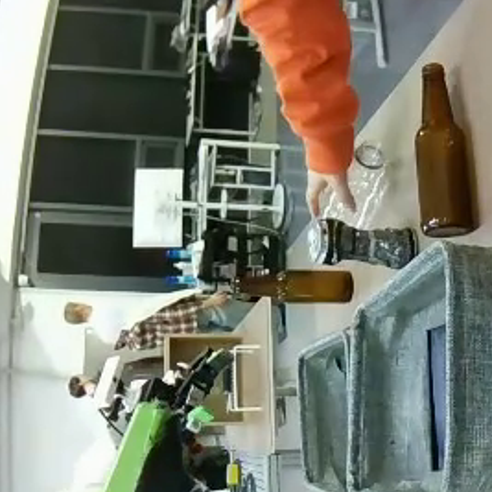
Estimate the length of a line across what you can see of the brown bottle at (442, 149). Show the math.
True size ≈ 5.3 cm
Opposite edges: (415, 152), (464, 148)
Size in the image = √((464 − 415)² + (152 − 148)²) = 49 px
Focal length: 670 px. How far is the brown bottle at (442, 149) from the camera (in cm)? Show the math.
Depth = focal length × true size ÷ size in the image = 670 × 5.3 ÷ 49 = 72.5 cm
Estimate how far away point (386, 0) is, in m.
3.127
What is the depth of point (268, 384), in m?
2.256
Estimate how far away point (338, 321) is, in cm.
113.4
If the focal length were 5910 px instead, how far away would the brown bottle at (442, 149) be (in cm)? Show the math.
Depth = focal length × true size ÷ size in the image = 5910 × 5.3 ÷ 49 = 639.2 cm
